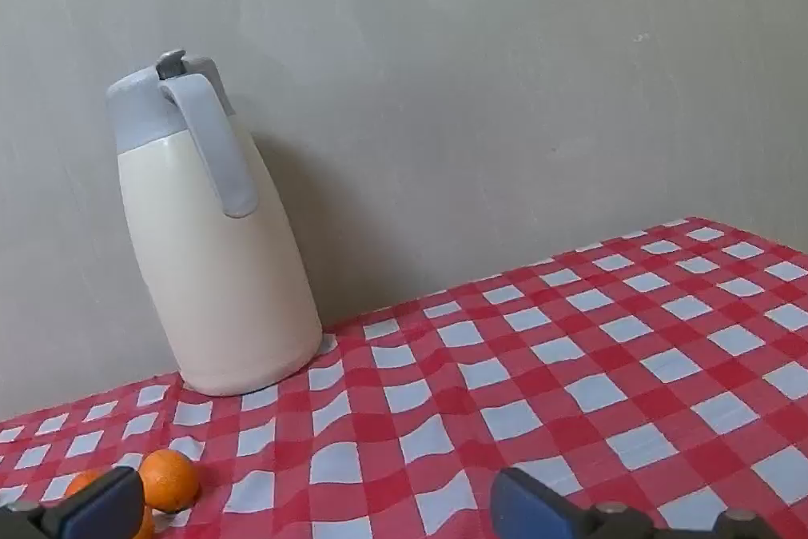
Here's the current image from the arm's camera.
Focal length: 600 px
Query: Sorting the grey lid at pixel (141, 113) and the white thermos jug by pixel row counted from the top, smallest first, which ends up first in the list: the white thermos jug or the grey lid?
Result: The grey lid.
Query: If each half of the frame held a separate inventory, which half's inventory, right or left, would contain the grey lid?
Result: Left.
Query: A horizontal line sweeps up the photo from the bottom edge. Which of the white thermos jug or the grey lid does it touch first?
Result: The white thermos jug.
